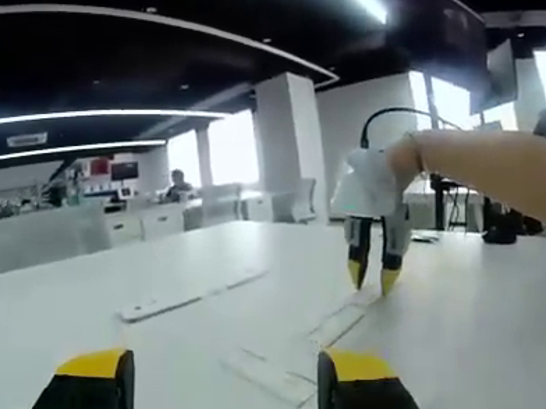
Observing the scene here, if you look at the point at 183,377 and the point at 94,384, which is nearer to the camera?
the point at 94,384

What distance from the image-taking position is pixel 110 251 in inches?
36.03

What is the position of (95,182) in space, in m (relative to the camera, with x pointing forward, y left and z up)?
(5.024, 3.412, 0.498)

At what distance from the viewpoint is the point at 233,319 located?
1.254ft

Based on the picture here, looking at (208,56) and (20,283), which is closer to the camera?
(20,283)

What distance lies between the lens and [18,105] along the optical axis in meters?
3.255

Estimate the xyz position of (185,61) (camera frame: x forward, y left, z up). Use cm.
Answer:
(392.0, 119.9, 215.9)

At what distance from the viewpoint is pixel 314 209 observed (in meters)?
4.691

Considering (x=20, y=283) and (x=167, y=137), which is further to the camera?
(x=167, y=137)

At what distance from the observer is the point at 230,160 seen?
6.032 metres

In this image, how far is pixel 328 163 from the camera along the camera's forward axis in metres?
5.528

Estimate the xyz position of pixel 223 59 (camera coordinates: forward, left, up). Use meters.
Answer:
(4.095, 0.665, 2.233)

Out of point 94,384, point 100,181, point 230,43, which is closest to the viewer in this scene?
point 94,384

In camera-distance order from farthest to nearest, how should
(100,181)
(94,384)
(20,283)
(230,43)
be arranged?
(100,181), (230,43), (20,283), (94,384)

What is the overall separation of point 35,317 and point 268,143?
16.035 feet

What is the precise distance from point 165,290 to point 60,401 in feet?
1.551

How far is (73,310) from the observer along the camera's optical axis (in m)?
0.403

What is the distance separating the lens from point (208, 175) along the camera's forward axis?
6.026m

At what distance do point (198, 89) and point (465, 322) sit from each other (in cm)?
532.7

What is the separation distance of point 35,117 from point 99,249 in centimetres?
460.4

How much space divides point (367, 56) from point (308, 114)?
1505mm

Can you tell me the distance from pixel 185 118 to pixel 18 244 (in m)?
5.402

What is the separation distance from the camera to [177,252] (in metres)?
0.807
